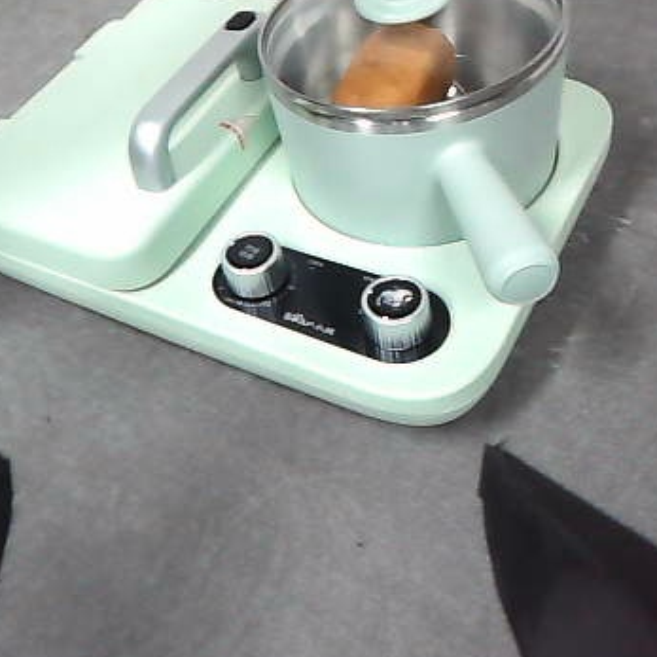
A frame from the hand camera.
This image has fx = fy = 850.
- In image coordinates where y increases downward, which object has the smaller y value: the small steamer @ (409, 163) or the lid @ (417, 12)?
- the lid
- If the gripper and the small steamer @ (409, 163) were listed in the camera's left-to-right order, would the small steamer @ (409, 163) come first?
- no
